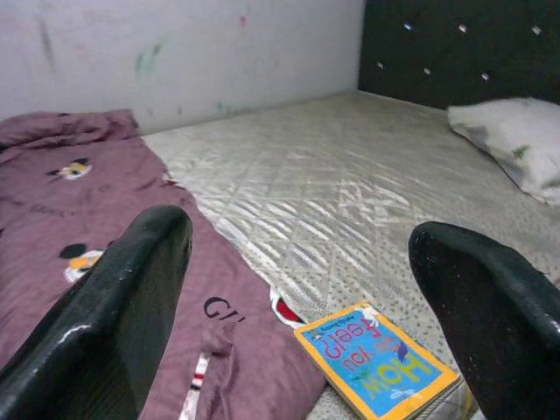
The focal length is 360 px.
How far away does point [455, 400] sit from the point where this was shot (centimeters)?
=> 48.7 cm
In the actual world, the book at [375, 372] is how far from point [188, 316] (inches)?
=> 12.0 in
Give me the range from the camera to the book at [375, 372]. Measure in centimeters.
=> 49.7 cm
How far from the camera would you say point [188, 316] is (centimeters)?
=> 58.5 cm
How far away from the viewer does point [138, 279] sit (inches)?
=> 2.6 in
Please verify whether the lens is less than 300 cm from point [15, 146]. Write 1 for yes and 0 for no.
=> 1
